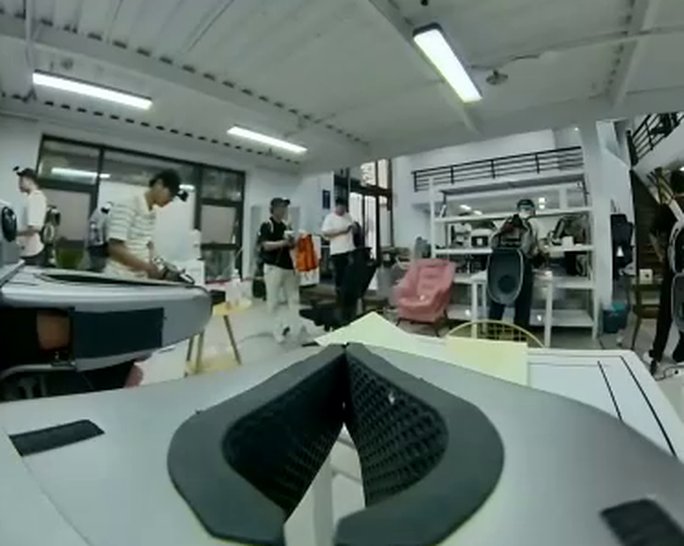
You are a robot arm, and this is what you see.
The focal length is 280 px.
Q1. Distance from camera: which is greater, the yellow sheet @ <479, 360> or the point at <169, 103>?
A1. The point at <169, 103>

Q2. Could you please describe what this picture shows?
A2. A gripper with dark textured fingers is held over a white table with pale yellow sheets, while several people stand in a bright workshop-like room with shelves and an armchair behind it.

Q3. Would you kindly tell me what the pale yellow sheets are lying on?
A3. The white table

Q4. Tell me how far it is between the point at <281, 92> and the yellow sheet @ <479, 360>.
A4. 2.99 meters

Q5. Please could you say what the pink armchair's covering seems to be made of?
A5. It seems to be covered in fabric.

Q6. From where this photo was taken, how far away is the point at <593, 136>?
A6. 2.31 meters

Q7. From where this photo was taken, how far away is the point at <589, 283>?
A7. 2.48 meters

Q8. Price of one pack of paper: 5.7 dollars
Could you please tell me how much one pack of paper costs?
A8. 5.7 dollars

